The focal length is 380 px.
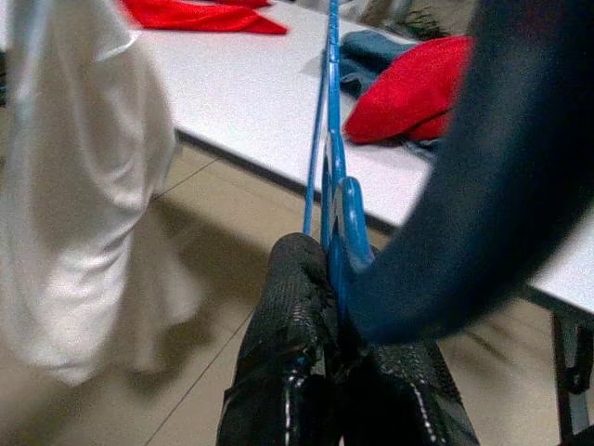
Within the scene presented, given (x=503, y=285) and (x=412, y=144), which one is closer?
(x=503, y=285)

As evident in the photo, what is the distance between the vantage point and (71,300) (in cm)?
38.3

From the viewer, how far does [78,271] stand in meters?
0.377

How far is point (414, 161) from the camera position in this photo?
40.6cm

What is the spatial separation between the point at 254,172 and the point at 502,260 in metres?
0.338

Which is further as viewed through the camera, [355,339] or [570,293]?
[570,293]

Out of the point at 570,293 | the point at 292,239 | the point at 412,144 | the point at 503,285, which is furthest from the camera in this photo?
the point at 412,144

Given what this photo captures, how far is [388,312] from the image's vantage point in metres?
0.061

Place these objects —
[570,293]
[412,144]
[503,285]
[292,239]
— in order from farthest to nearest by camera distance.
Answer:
[412,144] → [570,293] → [292,239] → [503,285]

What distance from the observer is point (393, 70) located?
40.9 centimetres

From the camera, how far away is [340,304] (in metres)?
0.070

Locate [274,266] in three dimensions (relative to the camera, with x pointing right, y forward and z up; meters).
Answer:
(-0.005, 0.078, -0.010)

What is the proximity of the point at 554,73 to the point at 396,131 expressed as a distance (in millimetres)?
370

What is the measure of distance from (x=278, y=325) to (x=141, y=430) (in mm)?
940

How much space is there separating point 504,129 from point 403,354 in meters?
0.038

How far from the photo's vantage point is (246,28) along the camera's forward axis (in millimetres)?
683

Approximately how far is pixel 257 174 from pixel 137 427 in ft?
2.429

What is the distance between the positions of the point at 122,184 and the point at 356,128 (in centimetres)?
23.7

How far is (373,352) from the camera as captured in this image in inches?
2.43

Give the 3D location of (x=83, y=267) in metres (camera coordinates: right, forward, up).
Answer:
(-0.213, 0.377, -0.049)

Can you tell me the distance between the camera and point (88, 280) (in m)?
0.385

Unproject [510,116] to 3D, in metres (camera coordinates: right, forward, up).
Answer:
(0.025, 0.043, 0.012)
